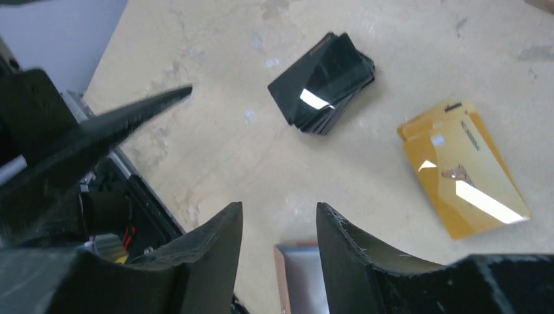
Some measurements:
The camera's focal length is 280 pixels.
The surface at 514,79 has a depth from the camera of 9.0 inches.
The distance between the lens and the surface at 445,57 is 10.0 inches.
In this image, the depth of the surface at 22,139 is roughly 5.6 inches.
The distance between the lens and the surface at 304,167 is 12.2 inches.
The surface at 51,115 appears at a camera distance of 6.5 inches.
